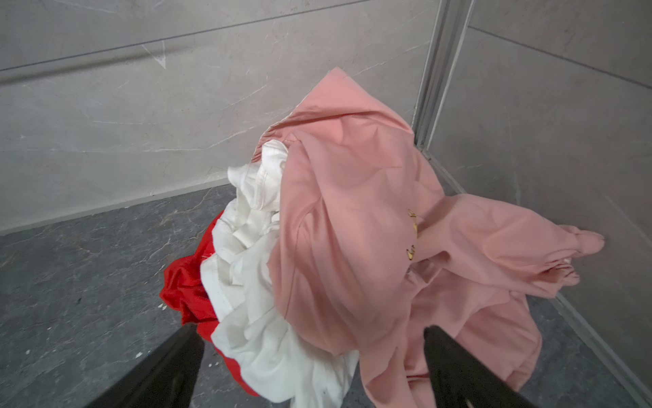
Prompt: A puck slides from the red cloth near (183, 286) horizontally toward the right border of the image. Will it go over the image's central vertical line?
Options: yes | no
Response: yes

Prompt: Suppose a robot must pull the red cloth near (183, 286), not push it, so it lines up with the image centre. Which side of the red cloth near (183, 286) should the gripper hold, right or left?
Options: right | left
Response: right

